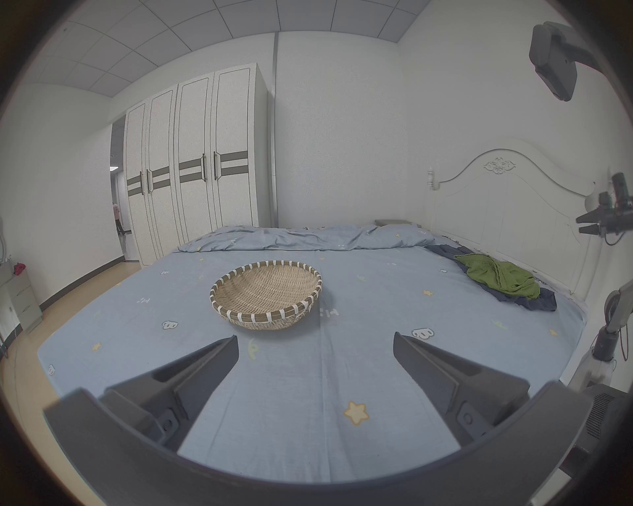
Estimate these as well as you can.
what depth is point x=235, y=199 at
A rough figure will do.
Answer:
52in.
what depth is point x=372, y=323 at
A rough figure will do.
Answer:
15in.
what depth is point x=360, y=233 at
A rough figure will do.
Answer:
40in.
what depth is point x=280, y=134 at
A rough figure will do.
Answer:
63in.
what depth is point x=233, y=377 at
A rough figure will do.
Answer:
9in.
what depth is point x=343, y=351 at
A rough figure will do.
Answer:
12in.
